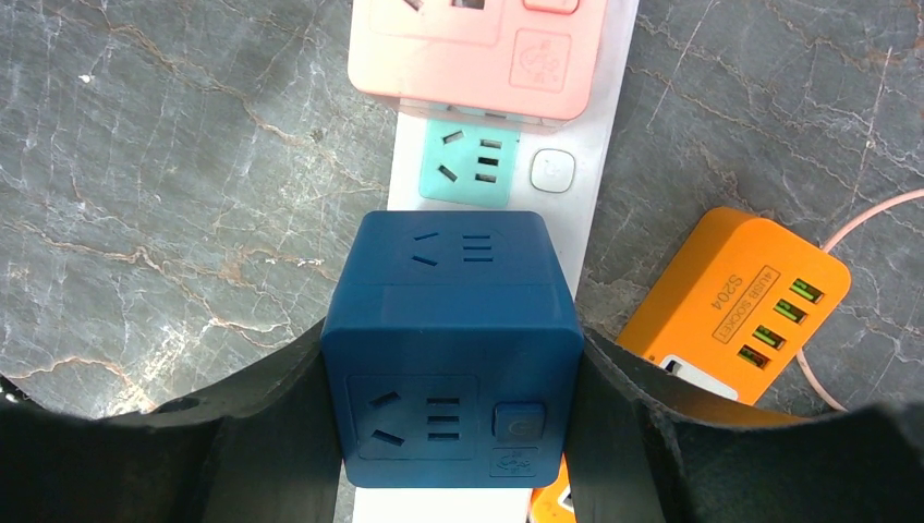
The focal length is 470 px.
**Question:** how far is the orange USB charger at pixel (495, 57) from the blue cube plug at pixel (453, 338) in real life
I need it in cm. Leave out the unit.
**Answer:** 6.6

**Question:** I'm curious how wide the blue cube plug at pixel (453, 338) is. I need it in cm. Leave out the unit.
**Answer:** 5.9

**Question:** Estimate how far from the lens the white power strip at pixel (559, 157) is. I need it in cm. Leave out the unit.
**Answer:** 17.0

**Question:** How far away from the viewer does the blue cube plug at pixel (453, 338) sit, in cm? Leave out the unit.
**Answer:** 10.4

